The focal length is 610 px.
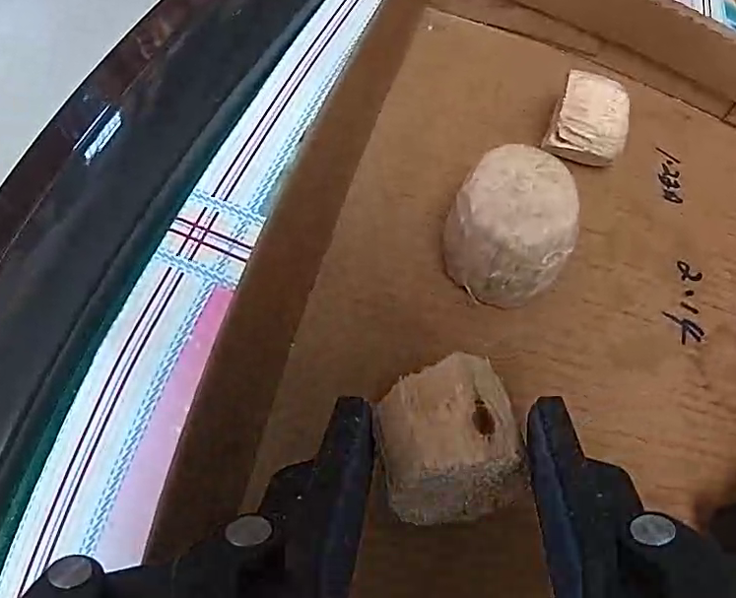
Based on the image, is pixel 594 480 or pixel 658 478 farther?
pixel 658 478

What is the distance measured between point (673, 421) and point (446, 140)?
10.5 cm

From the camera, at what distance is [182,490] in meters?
0.101

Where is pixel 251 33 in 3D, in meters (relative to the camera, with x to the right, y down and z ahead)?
(-0.041, -0.088, 0.188)

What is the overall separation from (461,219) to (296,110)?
0.233 ft

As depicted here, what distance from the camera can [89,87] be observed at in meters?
0.183

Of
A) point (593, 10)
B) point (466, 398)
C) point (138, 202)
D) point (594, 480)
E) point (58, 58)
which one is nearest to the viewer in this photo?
point (594, 480)

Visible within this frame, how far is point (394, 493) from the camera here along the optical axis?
11.5cm

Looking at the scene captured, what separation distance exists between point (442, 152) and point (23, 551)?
0.520 ft

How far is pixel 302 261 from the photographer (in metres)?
0.142

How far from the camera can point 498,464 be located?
0.109 metres

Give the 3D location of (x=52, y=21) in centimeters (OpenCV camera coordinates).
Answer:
(-74.6, -60.8, 114.8)

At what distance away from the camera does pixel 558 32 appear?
0.197 metres

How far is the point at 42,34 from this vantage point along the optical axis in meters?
1.129

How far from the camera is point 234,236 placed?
0.159 m

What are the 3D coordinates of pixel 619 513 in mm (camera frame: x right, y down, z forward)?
(36, 33, 81)

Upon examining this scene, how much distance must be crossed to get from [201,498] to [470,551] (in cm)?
6.1

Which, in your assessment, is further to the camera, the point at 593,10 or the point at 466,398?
the point at 593,10

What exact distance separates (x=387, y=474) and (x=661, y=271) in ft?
0.351

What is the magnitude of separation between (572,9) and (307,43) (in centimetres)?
9.4

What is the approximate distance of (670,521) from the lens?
0.248ft

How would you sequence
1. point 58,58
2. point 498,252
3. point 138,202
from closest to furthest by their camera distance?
point 498,252 < point 138,202 < point 58,58

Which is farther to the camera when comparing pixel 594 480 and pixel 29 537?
pixel 29 537
